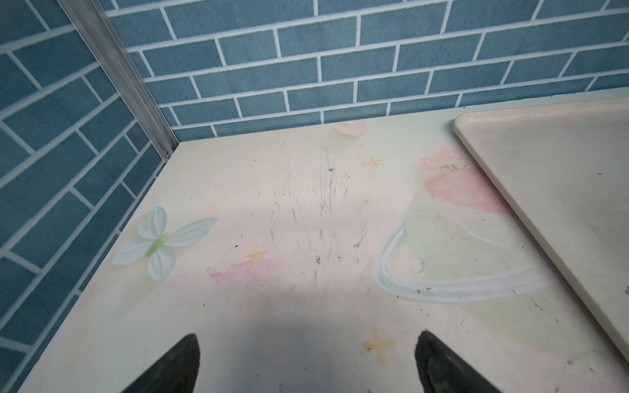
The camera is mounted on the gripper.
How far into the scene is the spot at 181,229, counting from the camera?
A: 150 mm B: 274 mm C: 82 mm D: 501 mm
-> B
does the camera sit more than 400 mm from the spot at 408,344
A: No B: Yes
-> A
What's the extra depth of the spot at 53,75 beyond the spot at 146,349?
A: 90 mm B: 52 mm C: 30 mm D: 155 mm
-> A
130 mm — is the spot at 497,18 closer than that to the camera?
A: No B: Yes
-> A
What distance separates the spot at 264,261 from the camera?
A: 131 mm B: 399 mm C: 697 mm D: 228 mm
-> D
